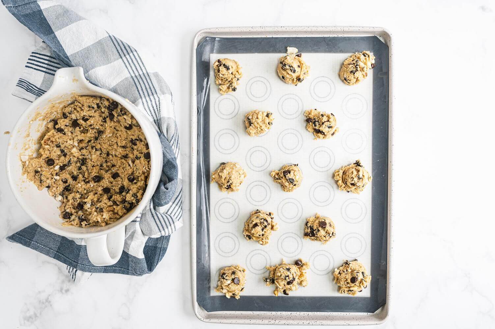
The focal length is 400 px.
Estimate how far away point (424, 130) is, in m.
0.647
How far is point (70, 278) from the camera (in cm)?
66.6
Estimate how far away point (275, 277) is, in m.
0.630
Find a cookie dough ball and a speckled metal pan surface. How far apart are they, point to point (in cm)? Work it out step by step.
Cookie dough ball: at (287, 276), depth ≈ 61.9 cm
Speckled metal pan surface: at (376, 197), depth ≈ 63.9 cm
Difference in the image plane ≈ 18.7 cm
Depth difference = 63.9 - 61.9 = 2.0 cm
Straight-line distance = √(difference in the image plane² + depth difference²) = √(18.7² + 2.0²) = 18.8 cm
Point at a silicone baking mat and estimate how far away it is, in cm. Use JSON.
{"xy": [313, 165], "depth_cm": 63.9}
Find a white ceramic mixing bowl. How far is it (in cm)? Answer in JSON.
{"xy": [48, 205], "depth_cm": 52.6}
